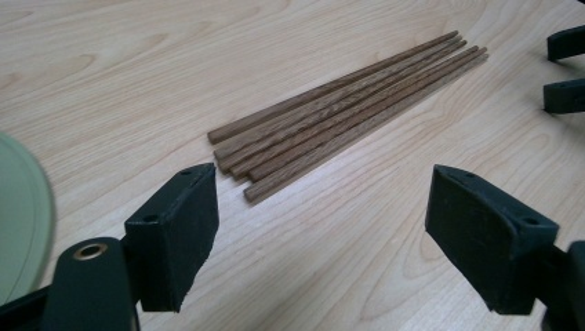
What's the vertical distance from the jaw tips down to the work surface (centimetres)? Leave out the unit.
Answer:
4.6
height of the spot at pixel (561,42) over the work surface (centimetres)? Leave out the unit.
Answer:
1.9
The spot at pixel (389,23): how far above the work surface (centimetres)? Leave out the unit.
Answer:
0.0
